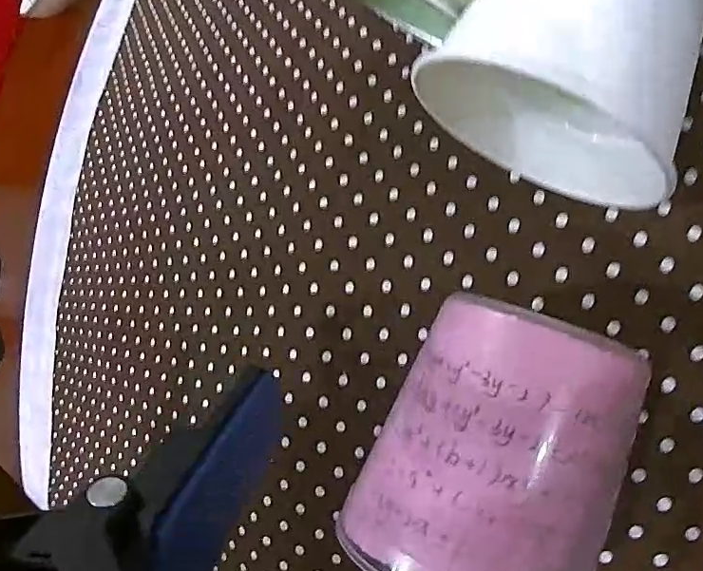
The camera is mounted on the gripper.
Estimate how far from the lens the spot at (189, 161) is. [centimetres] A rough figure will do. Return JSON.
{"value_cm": 32}

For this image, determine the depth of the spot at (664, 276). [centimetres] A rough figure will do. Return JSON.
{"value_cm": 15}

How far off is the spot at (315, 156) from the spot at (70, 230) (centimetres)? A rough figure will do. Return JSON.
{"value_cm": 27}

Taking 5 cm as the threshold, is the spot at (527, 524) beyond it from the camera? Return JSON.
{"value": true}

